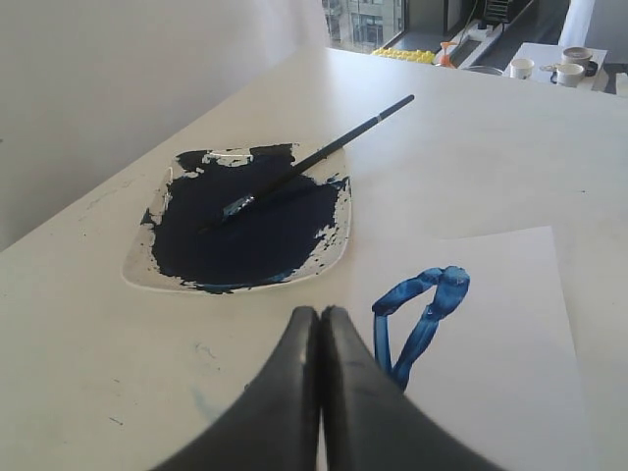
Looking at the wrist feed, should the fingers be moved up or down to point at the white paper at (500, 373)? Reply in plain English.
To face the white paper head-on, the arm should shift in its camera frame down.
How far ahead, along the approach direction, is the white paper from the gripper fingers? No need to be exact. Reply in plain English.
The forward offset of the white paper from the gripper's fingertips along the gripper's pointing direction is 20 cm.
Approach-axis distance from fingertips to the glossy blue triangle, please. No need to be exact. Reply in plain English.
Only counting the approach direction, the glossy blue triangle is forward of the fingertip plane by 26 cm.
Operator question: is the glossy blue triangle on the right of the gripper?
yes
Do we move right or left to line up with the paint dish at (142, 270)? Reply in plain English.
Aligning the TCP with the paint dish requires a shift to the left.
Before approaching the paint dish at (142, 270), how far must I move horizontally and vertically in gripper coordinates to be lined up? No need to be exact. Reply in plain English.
In the gripper frame, pointing the fingers straight at the paint dish at (142, 270) calls for a shift of 17 cm to the left and 15 cm down.
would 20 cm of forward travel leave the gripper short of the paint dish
yes
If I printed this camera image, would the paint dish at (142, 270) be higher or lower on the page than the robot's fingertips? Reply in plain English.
In the camera image, the paint dish at (142, 270) appears higher than the robot's fingertips.
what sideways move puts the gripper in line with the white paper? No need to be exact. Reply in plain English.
In the left-right direction, the white paper is displaced from the claw by 14 cm to the right.
